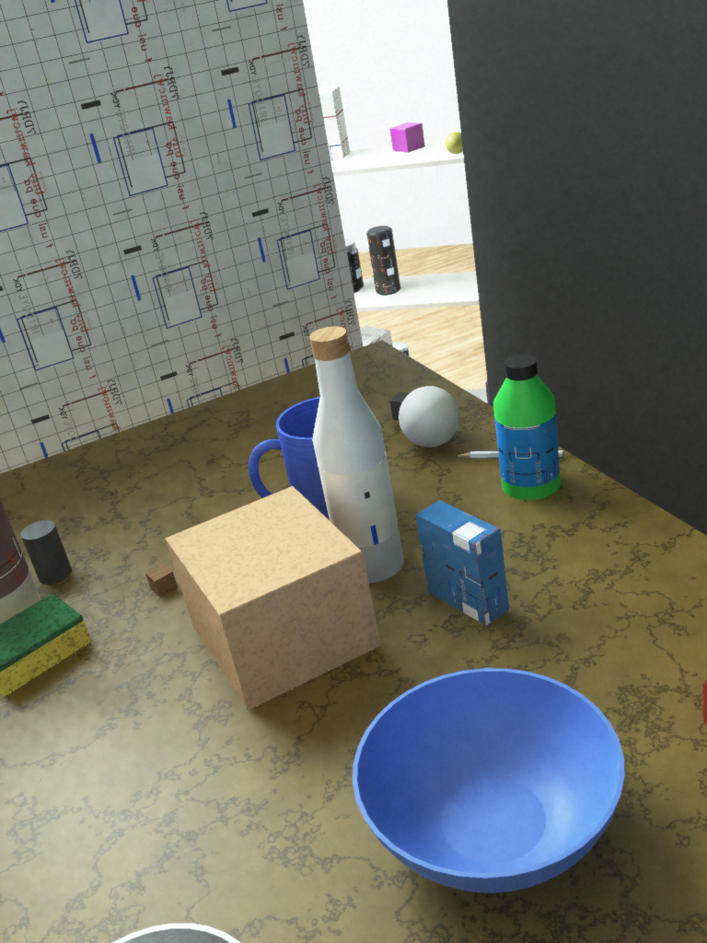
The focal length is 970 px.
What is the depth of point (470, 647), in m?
0.78
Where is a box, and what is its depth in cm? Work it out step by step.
Pixel: (463, 561)
Opposite edges: (455, 509), (472, 617)
Span in pixels = sqrt((472 - 455)**2 + (617 - 509)**2) = 109 px
Actual span ~ 9.2 cm
Depth = focal length * actual span / span in pixels = 970 * 9.2 / 109 = 81.9 cm
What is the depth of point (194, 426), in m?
1.22
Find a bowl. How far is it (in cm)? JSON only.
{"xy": [489, 778], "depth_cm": 65.7}
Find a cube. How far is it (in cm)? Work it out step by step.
Pixel: (161, 580)
Opposite edges: (155, 568), (168, 592)
Span in pixels = sqrt((168 - 155)**2 + (592 - 568)**2) = 27 px
Actual span ~ 2.5 cm
Depth = focal length * actual span / span in pixels = 970 * 2.5 / 27 = 89.8 cm
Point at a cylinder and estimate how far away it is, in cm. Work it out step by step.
Pixel: (46, 552)
Opposite edges: (34, 522), (58, 581)
Span in pixels = sqrt((58 - 34)**2 + (581 - 522)**2) = 64 px
Actual span ~ 6.3 cm
Depth = focal length * actual span / span in pixels = 970 * 6.3 / 64 = 95.5 cm
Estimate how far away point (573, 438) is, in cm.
132.1
